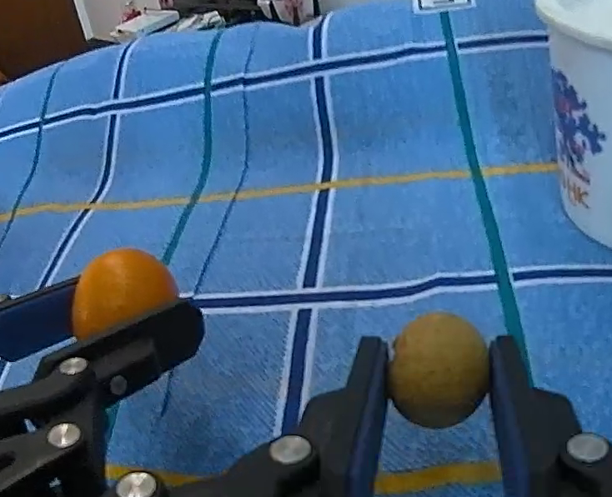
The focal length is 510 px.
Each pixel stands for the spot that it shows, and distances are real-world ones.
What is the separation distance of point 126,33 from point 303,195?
2.304 metres

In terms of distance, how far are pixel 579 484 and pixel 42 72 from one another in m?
0.455

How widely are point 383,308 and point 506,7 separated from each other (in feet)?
0.649

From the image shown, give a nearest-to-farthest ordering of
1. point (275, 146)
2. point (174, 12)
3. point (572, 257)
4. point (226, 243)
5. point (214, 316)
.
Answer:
1. point (572, 257)
2. point (214, 316)
3. point (226, 243)
4. point (275, 146)
5. point (174, 12)

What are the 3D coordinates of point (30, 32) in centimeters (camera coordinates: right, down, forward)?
(-244.6, -170.6, 360.2)

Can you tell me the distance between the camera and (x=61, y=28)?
3.805 metres

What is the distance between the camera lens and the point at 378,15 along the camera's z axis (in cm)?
28.6

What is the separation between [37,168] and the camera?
349mm

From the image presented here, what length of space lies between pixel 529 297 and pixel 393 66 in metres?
0.160

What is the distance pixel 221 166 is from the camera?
300 mm

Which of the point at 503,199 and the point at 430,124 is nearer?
the point at 503,199

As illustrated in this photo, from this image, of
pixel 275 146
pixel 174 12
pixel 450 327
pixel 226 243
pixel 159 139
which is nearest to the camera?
pixel 450 327

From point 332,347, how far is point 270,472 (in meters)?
0.107

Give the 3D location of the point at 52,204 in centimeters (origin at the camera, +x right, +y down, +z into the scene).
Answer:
(-17.6, -2.7, 31.9)

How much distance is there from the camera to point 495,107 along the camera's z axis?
9.94 inches

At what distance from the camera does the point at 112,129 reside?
333mm

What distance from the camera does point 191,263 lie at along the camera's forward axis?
0.241m

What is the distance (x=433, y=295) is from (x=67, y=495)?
0.472ft

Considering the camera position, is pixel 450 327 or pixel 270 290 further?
pixel 270 290

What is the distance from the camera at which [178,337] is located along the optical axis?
14.8 cm

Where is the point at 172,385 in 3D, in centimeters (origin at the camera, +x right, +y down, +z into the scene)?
(-5.4, 5.2, 18.9)

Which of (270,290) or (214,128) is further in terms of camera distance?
(214,128)

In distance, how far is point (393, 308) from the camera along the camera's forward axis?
0.617 ft
